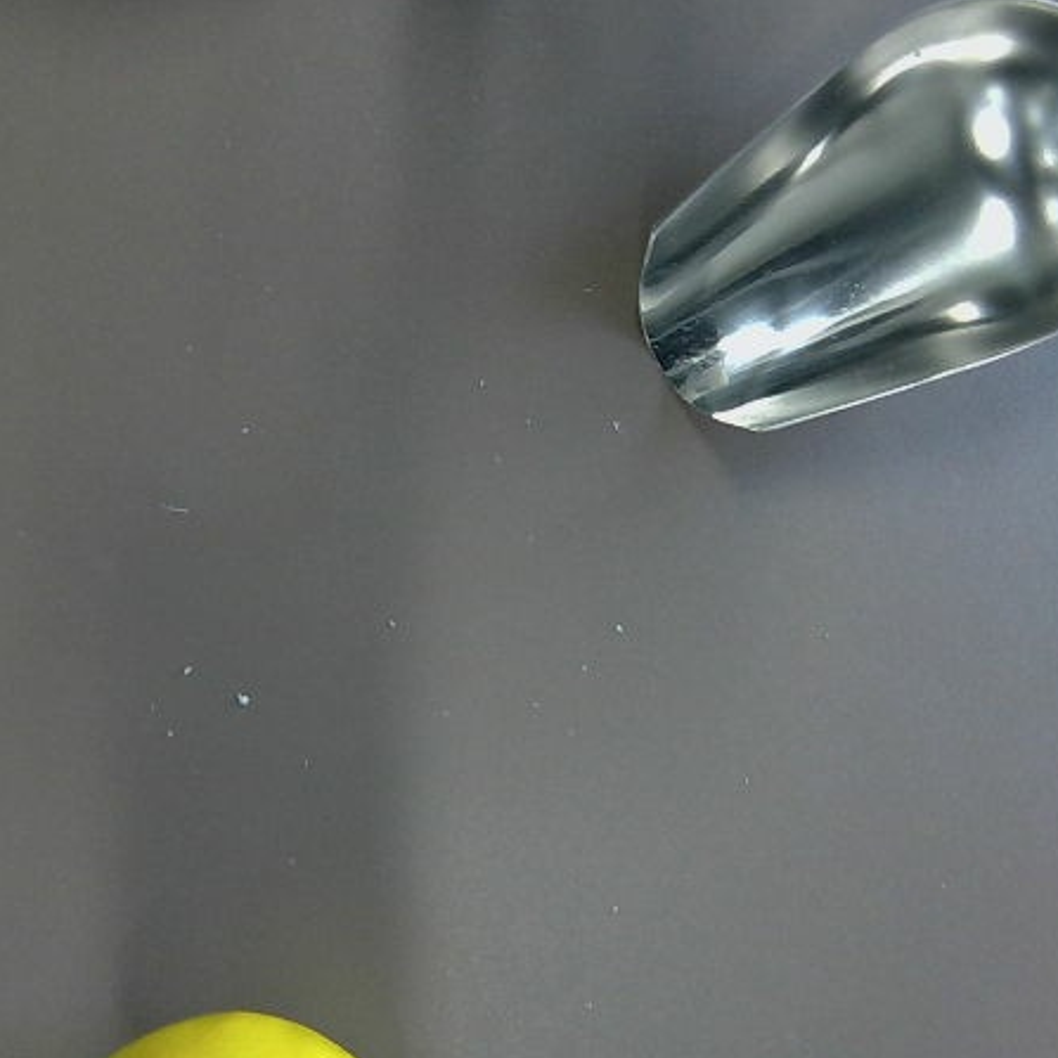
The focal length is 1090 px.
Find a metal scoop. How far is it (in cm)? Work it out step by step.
Pixel: (905, 204)
Edges: (898, 26), (1052, 335)
Size in pixels = √((1052 − 898)² + (335 − 26)²) = 345 px
Actual size ≈ 9.8 cm
Depth = focal length × actual size / size in pixels = 1090 × 9.8 / 345 = 31.0 cm
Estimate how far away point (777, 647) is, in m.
0.341
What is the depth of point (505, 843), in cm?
33.9
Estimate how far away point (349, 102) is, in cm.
34.1
